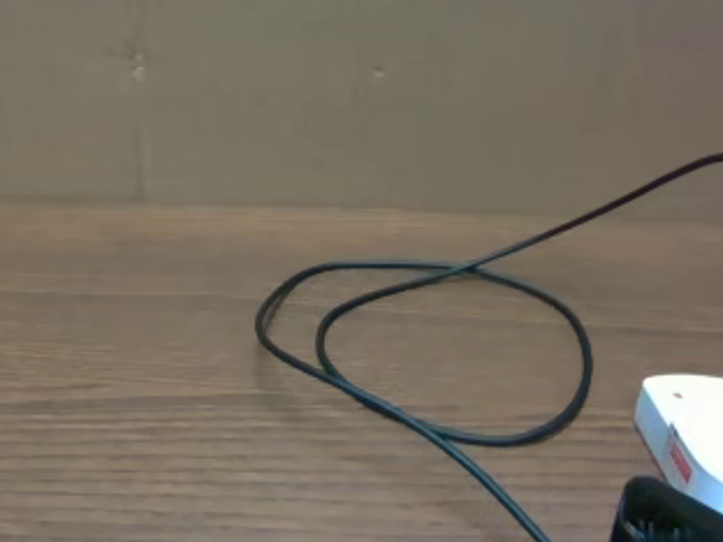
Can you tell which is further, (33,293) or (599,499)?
(33,293)

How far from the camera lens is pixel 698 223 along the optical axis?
0.634 m

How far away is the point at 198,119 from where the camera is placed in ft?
1.959

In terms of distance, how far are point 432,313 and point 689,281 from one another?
18.6cm

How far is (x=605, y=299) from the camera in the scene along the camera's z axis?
521 mm

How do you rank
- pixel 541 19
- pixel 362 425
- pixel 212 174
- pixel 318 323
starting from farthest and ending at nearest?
pixel 212 174, pixel 541 19, pixel 318 323, pixel 362 425

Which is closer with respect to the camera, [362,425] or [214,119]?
[362,425]

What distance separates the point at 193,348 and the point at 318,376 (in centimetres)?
8.5

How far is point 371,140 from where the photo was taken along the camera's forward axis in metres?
0.607

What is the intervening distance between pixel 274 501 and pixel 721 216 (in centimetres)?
46.2

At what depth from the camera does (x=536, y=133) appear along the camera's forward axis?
0.607 metres

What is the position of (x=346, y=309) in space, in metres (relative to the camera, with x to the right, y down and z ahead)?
(-0.011, 0.024, 0.489)

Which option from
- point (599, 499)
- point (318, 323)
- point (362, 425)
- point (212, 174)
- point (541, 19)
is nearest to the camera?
point (599, 499)

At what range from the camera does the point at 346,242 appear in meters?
0.575

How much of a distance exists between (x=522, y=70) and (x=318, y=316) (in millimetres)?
255

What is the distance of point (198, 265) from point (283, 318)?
3.74 inches

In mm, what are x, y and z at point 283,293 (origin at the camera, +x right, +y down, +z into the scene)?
(-53, 15, 503)

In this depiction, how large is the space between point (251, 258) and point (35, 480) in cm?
24.4

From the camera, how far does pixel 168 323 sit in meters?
0.463

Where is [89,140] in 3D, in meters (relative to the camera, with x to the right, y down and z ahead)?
(-0.228, -0.110, 0.603)

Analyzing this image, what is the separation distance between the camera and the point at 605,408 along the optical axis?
41.8cm

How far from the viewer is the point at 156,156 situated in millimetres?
610

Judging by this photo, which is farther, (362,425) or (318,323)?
(318,323)
